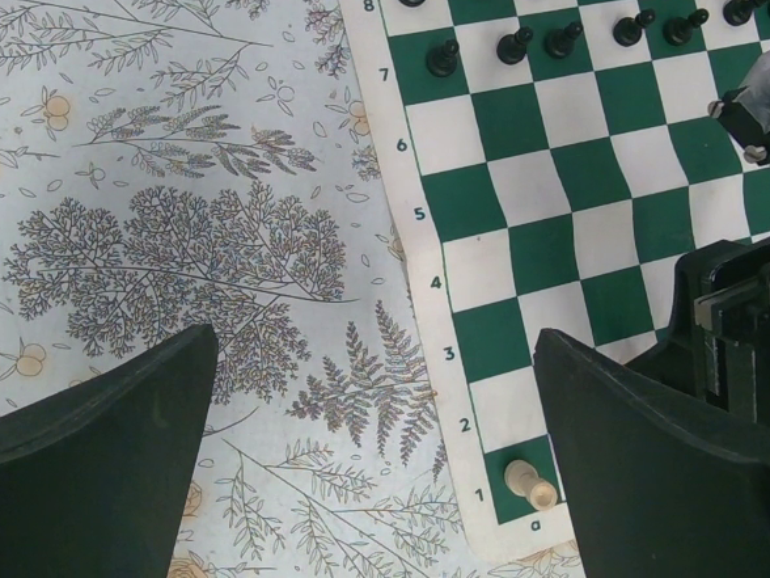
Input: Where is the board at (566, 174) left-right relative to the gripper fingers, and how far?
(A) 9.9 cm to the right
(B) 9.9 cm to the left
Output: A
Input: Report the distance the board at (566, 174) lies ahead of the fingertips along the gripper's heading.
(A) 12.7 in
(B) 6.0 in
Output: B
